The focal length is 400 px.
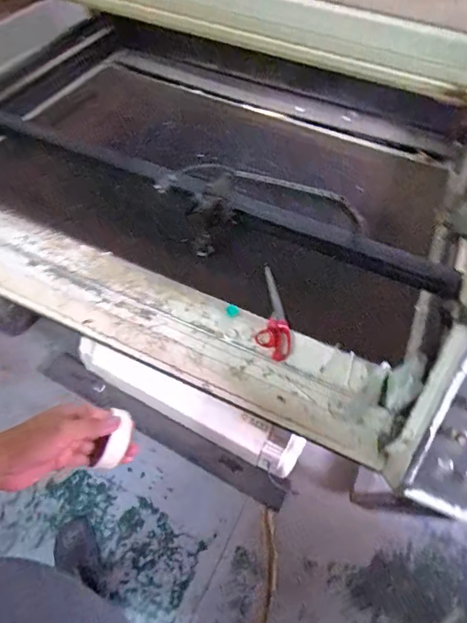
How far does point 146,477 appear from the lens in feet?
4.960

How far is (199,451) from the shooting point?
5.034 ft

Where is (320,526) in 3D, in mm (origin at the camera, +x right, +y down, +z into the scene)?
(308, 756, 1418)

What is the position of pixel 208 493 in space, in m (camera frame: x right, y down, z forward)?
(-0.093, 0.669, 1.481)

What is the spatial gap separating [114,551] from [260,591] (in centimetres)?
51.5

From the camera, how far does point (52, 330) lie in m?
1.711

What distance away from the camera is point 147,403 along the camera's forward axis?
157.2 cm

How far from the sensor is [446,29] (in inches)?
40.01

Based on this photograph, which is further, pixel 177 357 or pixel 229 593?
pixel 229 593

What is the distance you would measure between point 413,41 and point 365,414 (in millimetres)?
952

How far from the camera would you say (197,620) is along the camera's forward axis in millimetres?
1287

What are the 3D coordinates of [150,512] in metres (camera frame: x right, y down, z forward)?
(-0.301, 0.731, 1.463)

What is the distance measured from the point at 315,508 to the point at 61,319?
3.695ft

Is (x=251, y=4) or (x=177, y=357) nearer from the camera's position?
(x=177, y=357)

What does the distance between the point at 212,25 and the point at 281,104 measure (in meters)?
0.443

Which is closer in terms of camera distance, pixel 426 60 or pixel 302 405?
pixel 302 405

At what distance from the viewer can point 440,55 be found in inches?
42.14

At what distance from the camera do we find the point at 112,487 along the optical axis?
1.500m

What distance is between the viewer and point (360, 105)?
1.244 meters

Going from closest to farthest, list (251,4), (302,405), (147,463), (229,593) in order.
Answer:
(302,405) < (251,4) < (229,593) < (147,463)

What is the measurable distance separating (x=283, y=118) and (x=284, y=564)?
1.539 meters

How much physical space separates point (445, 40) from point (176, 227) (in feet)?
2.850

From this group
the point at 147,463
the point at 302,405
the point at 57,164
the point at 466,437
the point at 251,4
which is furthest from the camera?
the point at 147,463
